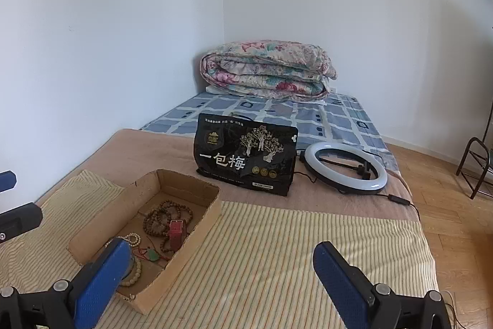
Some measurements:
Which one is less deep in the scene, the black snack bag seen at (252, 155) or the brown blanket seen at (133, 153)?
Options: the brown blanket | the black snack bag
-> the black snack bag
I'd like to know the width of the black snack bag seen at (252, 155).
Options: 0.152 m | 0.093 m
-> 0.152 m
